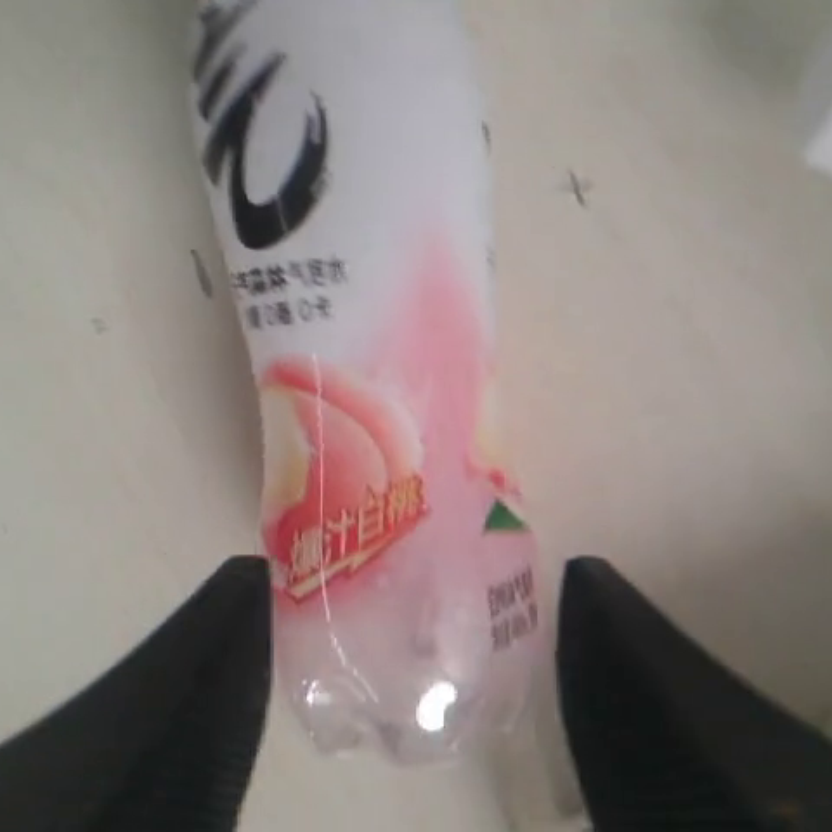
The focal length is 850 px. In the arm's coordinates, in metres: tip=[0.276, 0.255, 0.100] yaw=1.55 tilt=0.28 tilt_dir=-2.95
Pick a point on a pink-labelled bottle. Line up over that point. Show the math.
Pink-labelled bottle: pixel (363, 435)
Where the gripper would land: (421, 513)
Offset right in the picture ≈ -0.013 m
Offset up in the picture ≈ 0.016 m
Picture right, in the arm's axes = (cos(yaw), sin(yaw)) = (cos(1.55), sin(1.55)) = (0.021, 1.000)
Picture up, in the arm's axes = (-sin(yaw), cos(yaw)) = (-1.000, 0.021)
Move = offset right × picture right + offset up × picture up = -0.013 × (0.021, 1.000) + 0.016 × (-1.000, 0.021) = (-0.016, -0.013) m
Goal = tip + move = (0.276, 0.255) + (-0.016, -0.013) = (0.260, 0.242) m
Distance to move = √((-0.016)² + (-0.013)²) = 0.021 m
Lined up already (within 0.02 m)? 0.021 ≥ 0.02, so no
